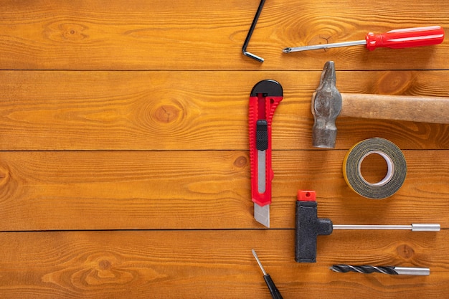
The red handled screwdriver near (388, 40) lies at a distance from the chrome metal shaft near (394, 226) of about 8.8 inches.
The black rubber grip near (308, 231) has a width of 1.7 inches.
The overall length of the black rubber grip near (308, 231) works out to 2.9 inches.
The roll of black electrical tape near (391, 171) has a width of 2.9 inches.
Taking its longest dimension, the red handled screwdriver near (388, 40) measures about 7.5 inches.
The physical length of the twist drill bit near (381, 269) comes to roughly 4.7 inches.
